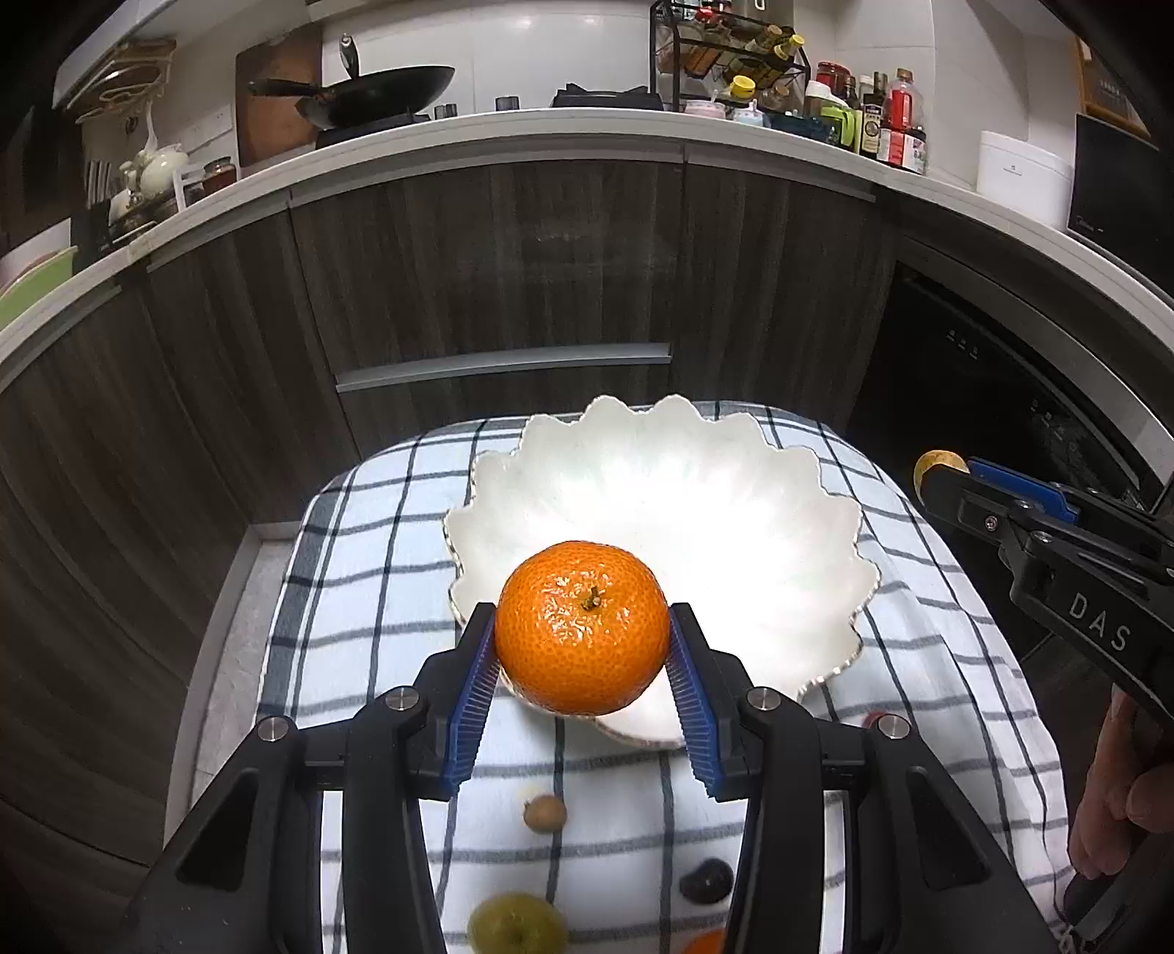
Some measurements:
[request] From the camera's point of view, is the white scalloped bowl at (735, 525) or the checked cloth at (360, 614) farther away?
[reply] The white scalloped bowl.
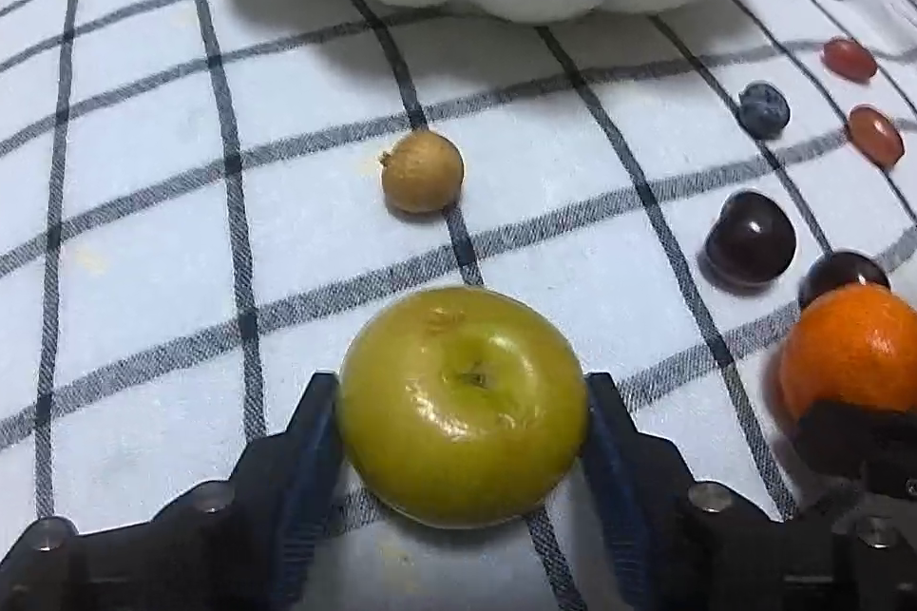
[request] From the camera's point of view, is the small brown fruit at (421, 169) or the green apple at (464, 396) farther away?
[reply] The small brown fruit.
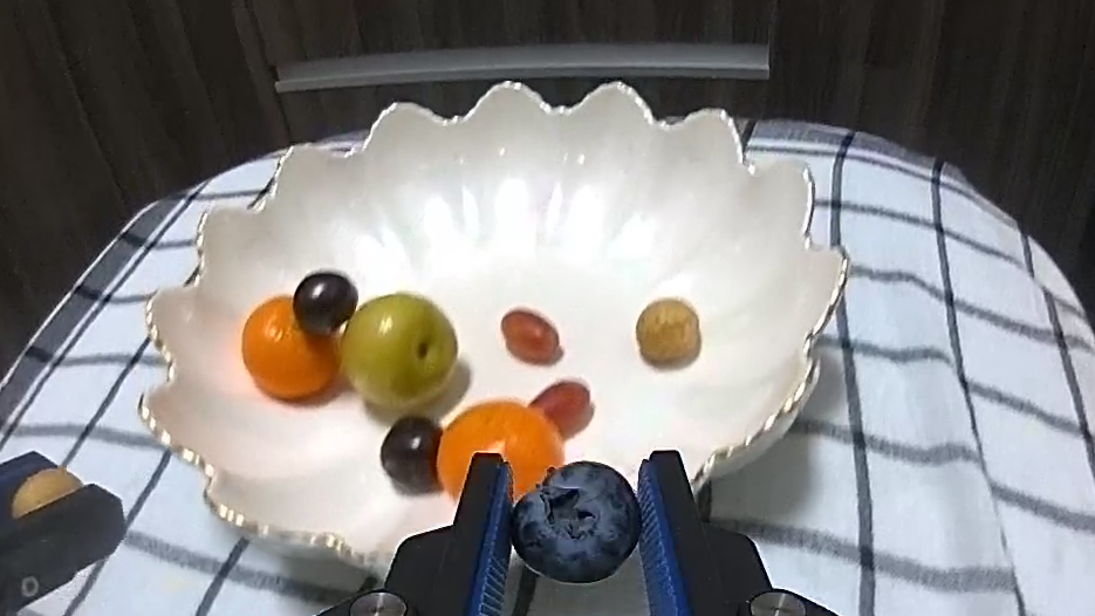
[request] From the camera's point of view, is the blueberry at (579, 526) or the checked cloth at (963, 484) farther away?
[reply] The checked cloth.
